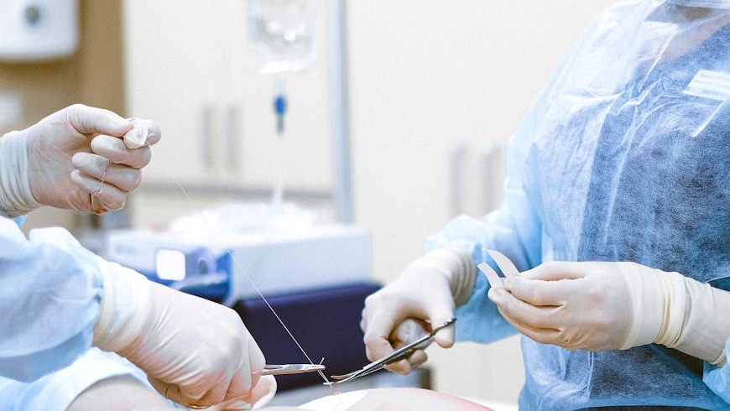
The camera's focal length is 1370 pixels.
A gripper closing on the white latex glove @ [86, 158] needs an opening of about 0.10 m.
